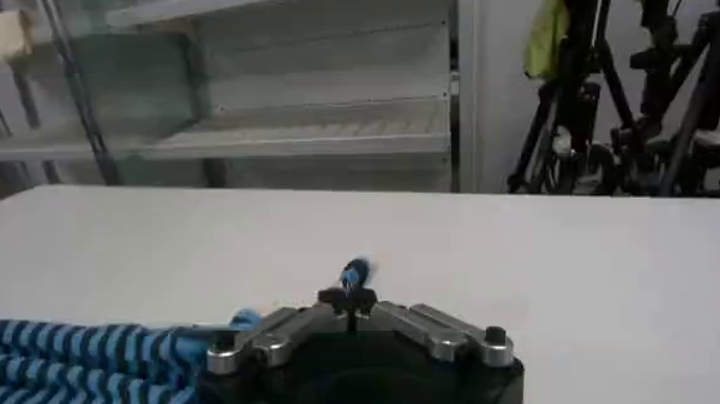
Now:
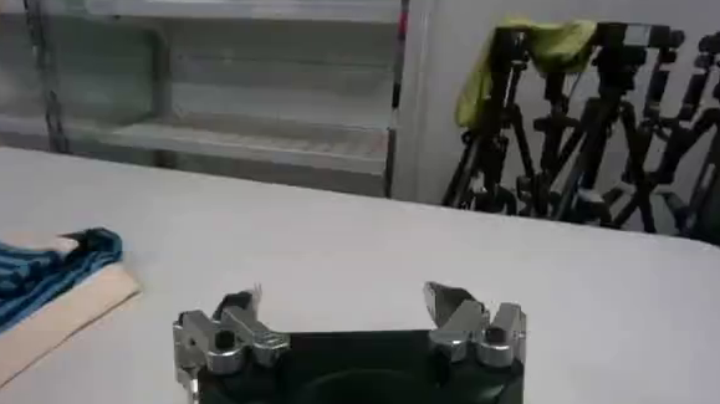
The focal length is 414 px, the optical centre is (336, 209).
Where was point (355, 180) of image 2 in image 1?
[414, 158]
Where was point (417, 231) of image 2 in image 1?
[518, 238]
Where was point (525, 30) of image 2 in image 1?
out of view
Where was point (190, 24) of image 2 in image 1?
[217, 18]
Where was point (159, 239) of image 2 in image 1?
[199, 289]
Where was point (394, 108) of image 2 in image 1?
[453, 70]
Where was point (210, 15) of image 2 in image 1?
[233, 4]
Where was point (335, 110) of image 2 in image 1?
[382, 83]
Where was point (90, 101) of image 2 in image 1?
[130, 117]
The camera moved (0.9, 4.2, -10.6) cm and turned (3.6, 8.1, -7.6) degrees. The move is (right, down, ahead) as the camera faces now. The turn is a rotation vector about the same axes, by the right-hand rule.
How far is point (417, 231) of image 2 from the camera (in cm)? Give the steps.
In image 1: (518, 238)
Lens distortion: small
Corrected for the turn = (518, 238) rotated by (-3.6, -8.1, 7.6) degrees = (446, 281)
Disparity in y = 281 - 231 = 50 px
Pixels from centre = 281 - 209 = 72 px
Depth = (focal length * move down - pixels from centre * move ahead) / disparity = (414 * 4.2 - 72 * (-10.6)) / 50 = (1738.8 - (-763.2)) / 50 = 2502 / 50 = 50.0 cm
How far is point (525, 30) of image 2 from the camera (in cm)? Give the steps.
In image 1: out of view, so can't triangulate
Estimated depth ≈ 91.4 cm
